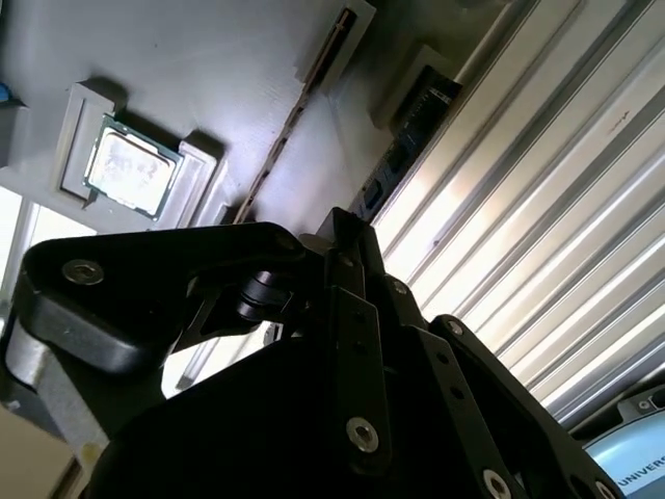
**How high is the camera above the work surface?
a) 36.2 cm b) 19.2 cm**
b

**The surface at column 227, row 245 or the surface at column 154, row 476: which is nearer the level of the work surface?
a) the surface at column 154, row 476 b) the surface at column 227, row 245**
b

